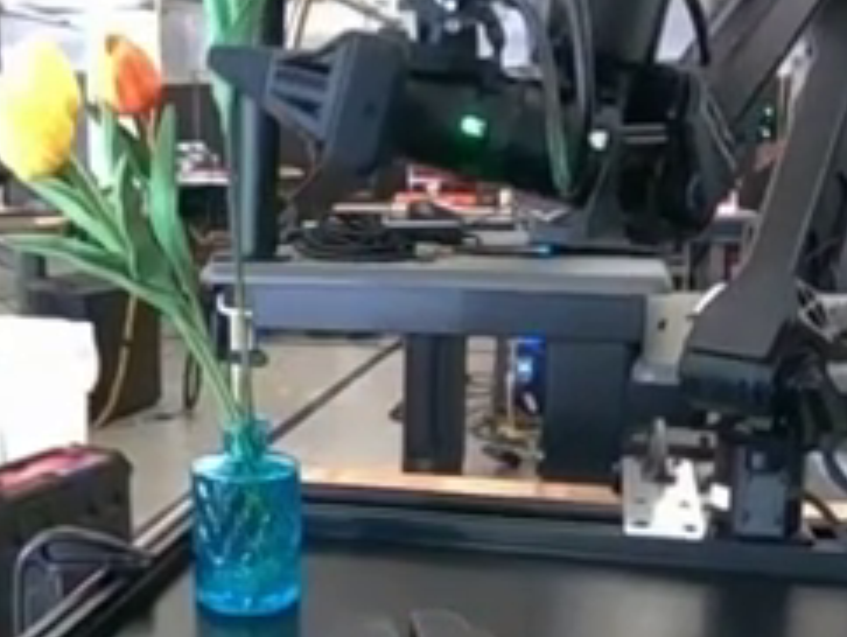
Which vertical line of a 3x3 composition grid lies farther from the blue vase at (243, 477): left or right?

Right.

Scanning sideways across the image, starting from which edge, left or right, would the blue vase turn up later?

Right.

